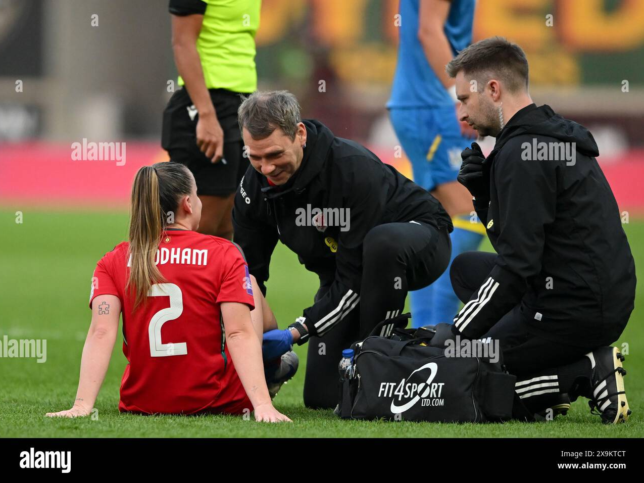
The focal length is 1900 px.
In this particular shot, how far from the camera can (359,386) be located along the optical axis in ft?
24.6

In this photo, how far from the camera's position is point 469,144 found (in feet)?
36.5

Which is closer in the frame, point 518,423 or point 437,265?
point 518,423

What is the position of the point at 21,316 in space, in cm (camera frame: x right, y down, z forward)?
(-236, 59, 1499)

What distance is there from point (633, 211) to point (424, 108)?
83.5 ft

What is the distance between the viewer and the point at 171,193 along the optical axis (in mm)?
7305

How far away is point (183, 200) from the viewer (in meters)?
7.33

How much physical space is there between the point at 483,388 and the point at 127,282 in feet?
4.58

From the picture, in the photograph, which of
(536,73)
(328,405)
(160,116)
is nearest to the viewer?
(328,405)

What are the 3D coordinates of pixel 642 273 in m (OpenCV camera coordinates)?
(3.48, 0.35, 20.69)

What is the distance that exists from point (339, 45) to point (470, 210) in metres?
37.9

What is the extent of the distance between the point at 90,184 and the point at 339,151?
3153 centimetres

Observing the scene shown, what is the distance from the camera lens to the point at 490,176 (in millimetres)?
7535

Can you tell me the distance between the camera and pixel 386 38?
47749 mm

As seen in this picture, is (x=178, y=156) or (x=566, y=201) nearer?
(x=566, y=201)

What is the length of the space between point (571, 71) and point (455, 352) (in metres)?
41.6

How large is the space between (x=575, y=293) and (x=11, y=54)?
45.8 metres

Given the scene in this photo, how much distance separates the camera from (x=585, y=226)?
7308mm

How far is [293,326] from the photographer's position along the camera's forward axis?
8281 millimetres

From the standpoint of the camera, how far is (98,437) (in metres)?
6.05

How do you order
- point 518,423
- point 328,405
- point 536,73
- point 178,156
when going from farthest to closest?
point 536,73 → point 178,156 → point 328,405 → point 518,423

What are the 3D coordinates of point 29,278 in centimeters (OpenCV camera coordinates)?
(-304, 39, 1975)

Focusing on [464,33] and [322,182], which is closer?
[322,182]
